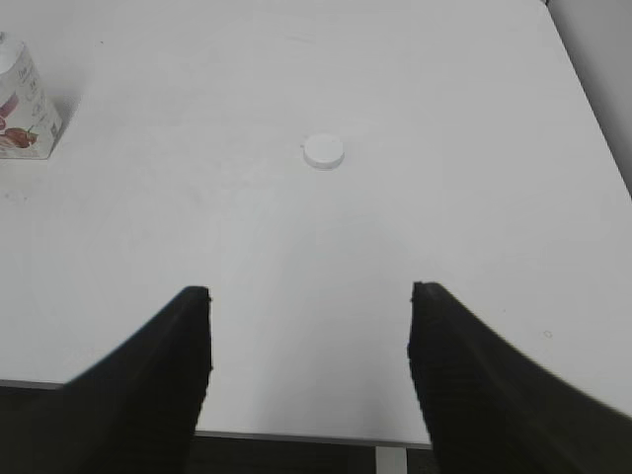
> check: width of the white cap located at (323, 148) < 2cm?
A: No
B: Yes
A
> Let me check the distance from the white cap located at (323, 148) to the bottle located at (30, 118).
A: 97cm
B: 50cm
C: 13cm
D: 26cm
D
